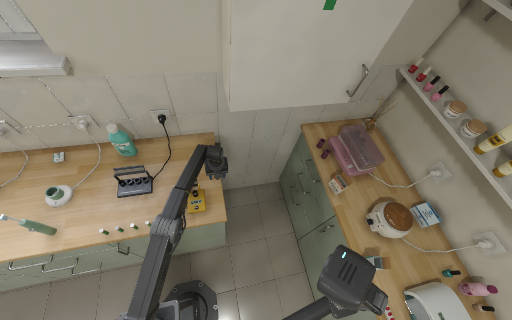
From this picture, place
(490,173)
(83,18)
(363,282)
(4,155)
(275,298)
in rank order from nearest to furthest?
(363,282) < (83,18) < (490,173) < (4,155) < (275,298)

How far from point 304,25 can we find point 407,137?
3.082 feet

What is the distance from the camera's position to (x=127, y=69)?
2.576 feet

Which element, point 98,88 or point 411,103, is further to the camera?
point 411,103

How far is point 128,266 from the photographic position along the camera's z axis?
1.556 meters

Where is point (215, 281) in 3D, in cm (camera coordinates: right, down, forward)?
(-29.7, 89.0, 157.3)

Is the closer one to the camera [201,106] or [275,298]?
[201,106]

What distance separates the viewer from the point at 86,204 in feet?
3.023

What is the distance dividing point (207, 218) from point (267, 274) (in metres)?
0.968

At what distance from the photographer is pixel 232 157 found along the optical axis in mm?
1483

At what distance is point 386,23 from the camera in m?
0.649

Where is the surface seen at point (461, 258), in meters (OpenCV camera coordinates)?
(0.947, 0.454, 0.989)

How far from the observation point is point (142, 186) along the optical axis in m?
0.972

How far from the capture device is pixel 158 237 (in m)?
0.580

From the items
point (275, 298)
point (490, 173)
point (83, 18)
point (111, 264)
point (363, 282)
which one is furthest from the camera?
point (275, 298)

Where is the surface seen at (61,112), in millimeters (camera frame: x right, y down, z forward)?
(-798, -195, 881)

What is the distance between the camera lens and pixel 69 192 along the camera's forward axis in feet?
3.024

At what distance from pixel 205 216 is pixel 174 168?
29.1cm

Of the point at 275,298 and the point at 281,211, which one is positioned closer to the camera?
the point at 275,298

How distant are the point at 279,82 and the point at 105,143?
0.920 meters

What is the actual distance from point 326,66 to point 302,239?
123.7 cm

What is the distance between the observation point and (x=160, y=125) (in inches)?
42.04

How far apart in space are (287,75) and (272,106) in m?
0.148
